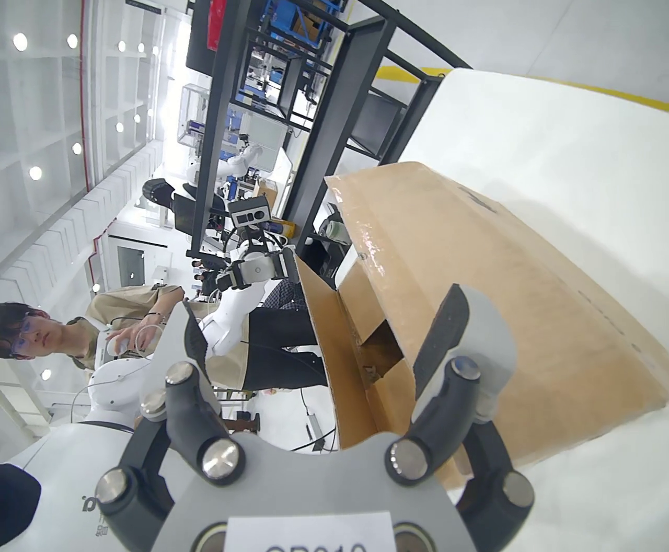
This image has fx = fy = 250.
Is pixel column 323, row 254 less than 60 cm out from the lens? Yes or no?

No.

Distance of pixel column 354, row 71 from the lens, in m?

Estimated at 0.713 m.

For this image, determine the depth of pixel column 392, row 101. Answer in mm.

Around 1377 mm.

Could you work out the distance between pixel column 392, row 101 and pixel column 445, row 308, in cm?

Looks like 163.7 cm.

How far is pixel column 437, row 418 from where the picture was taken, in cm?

Pixel column 437, row 418 sits about 6.5 cm away.

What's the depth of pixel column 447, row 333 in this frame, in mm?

Maybe 85 mm.

